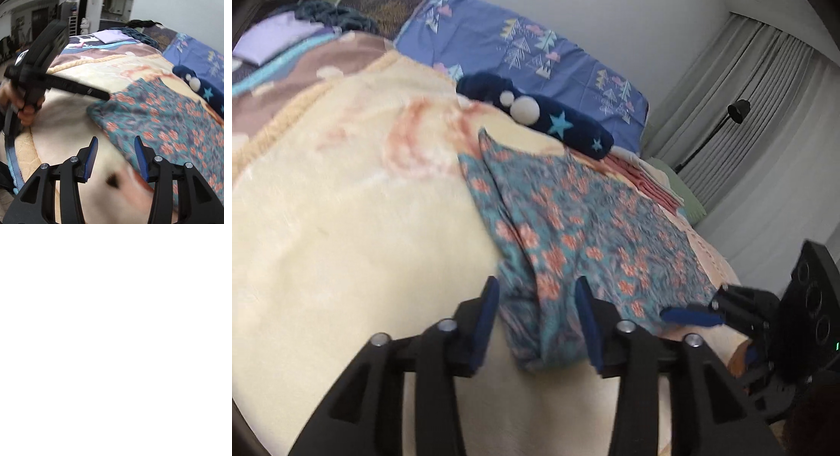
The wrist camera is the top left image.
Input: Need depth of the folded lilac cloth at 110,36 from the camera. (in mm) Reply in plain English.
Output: The camera is 712 millimetres from the folded lilac cloth at 110,36.
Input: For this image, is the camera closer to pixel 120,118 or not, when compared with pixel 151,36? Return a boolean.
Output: True
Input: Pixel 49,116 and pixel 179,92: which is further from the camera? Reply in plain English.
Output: The more distant is pixel 179,92.
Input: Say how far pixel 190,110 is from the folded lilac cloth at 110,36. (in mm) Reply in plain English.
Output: About 812 millimetres apart.
